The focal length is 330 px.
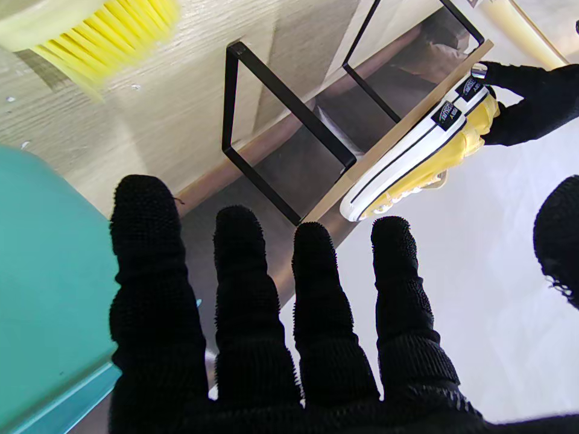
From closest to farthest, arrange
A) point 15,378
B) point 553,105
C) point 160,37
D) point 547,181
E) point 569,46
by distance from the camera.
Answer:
point 15,378 → point 160,37 → point 553,105 → point 547,181 → point 569,46

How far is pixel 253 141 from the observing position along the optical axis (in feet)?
1.74

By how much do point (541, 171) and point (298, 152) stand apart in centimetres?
50.8

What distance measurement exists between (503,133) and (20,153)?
421 millimetres

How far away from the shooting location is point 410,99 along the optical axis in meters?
0.62

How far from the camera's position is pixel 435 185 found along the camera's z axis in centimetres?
37.3

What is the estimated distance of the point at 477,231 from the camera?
1.804ft

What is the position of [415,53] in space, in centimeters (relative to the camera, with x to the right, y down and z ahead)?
(26.7, -34.6, 67.1)

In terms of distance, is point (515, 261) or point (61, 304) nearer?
point (61, 304)

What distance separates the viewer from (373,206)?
0.41 m

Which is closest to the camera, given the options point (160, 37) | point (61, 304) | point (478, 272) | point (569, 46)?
point (61, 304)

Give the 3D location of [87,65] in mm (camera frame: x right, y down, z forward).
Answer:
(-109, -83, 187)

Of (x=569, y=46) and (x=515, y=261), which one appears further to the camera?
(x=569, y=46)

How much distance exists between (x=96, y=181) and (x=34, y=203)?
0.14 meters

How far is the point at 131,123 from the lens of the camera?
0.28 m

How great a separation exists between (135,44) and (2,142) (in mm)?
100

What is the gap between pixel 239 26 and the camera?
11.27 inches

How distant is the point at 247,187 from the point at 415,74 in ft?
1.39

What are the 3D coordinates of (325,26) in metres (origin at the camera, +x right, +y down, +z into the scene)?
(0.045, -0.237, 0.405)

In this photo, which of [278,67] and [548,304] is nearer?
[278,67]

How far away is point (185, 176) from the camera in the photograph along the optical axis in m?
0.45

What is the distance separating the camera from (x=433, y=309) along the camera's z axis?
48.5 centimetres

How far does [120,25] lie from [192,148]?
0.22 meters
